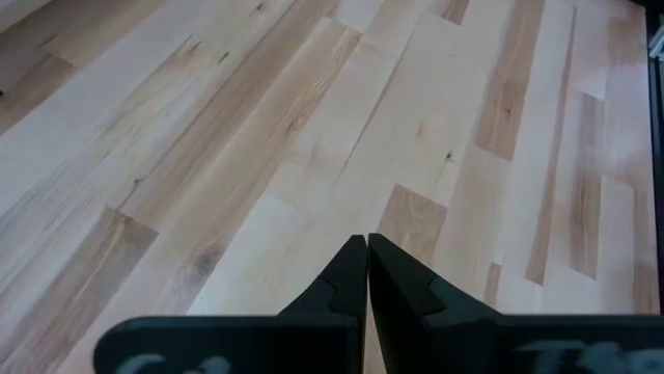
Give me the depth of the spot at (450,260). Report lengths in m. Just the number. 0.255
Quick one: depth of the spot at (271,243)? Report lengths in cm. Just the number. 23.8
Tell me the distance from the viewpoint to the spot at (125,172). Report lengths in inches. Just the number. 9.5
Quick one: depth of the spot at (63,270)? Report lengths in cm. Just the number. 20.9
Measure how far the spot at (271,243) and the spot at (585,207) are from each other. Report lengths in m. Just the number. 0.277
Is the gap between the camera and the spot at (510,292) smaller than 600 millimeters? Yes.
